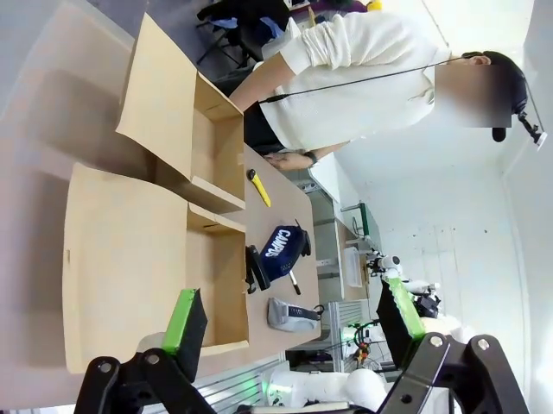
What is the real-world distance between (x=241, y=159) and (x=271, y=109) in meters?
0.319

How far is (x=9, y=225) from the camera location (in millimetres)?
280

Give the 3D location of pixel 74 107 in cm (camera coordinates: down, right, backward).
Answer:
(-15.9, -30.7, -39.0)

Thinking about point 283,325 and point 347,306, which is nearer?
point 283,325

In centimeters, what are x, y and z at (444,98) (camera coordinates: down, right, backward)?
(-31.4, 46.7, -74.4)

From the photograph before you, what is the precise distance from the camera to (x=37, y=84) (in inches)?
12.82

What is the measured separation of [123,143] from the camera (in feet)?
1.577

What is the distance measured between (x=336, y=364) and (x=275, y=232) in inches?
52.29

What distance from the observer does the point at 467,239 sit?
3.409 m

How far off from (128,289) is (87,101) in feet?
0.997

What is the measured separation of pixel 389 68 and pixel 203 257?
0.686 m

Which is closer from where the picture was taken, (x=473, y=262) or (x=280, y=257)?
(x=280, y=257)

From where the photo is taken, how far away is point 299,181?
1.664 m

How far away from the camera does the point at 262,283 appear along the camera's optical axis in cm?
79.1

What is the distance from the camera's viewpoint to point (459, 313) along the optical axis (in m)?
3.168

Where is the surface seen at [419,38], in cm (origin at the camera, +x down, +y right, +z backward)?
(-47.6, 39.3, -70.5)

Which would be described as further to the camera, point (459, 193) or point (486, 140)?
point (459, 193)

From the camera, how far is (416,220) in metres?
3.766

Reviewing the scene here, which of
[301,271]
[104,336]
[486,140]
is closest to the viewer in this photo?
[104,336]

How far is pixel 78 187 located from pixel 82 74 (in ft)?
0.765

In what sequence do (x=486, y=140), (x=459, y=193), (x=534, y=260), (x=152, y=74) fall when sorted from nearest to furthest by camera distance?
(x=152, y=74) < (x=534, y=260) < (x=486, y=140) < (x=459, y=193)

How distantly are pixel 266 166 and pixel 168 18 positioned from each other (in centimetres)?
183.7

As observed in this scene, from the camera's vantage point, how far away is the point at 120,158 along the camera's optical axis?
47.1 centimetres
